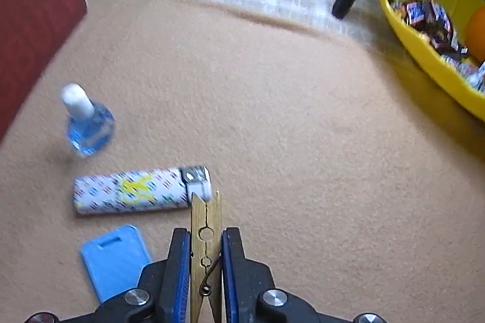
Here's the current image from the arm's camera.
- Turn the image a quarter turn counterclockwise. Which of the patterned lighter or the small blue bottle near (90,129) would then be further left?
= the small blue bottle
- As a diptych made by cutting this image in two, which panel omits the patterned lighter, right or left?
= right
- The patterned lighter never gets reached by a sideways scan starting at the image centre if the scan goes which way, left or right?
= right
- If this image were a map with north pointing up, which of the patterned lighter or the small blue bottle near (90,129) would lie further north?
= the small blue bottle
